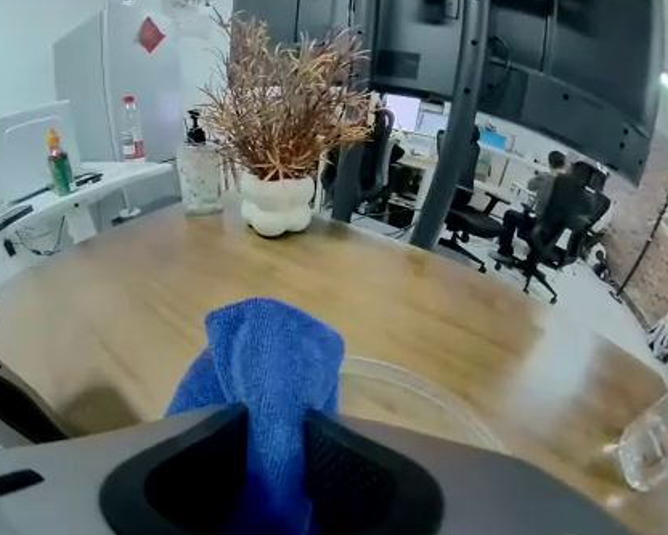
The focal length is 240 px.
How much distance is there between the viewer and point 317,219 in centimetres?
42.5

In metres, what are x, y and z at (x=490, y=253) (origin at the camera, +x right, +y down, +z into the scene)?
(1.509, -0.156, 2.237)

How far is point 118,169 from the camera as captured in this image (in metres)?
0.55

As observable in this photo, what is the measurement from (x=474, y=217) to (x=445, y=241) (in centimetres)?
31.9

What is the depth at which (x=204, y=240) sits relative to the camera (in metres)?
0.31

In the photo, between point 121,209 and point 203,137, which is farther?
point 121,209

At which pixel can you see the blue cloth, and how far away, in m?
[272,346], 0.103 m

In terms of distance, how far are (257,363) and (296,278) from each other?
17.4cm

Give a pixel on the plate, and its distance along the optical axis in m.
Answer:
[432,405], 0.158 m

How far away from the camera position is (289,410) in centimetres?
9.0

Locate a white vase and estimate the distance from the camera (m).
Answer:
[278,203], 0.316 m

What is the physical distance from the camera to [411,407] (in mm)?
155

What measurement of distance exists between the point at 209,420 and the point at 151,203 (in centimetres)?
149.2

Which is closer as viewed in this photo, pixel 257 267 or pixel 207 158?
pixel 257 267

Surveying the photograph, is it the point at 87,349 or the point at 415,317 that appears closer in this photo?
the point at 87,349

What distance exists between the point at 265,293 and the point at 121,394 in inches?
6.22

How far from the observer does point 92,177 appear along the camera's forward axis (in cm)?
46.8

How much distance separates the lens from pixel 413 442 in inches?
2.72

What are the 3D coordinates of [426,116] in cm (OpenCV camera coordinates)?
(95.2, -147.8, 223.0)

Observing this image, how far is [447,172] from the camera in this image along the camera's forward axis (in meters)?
0.46
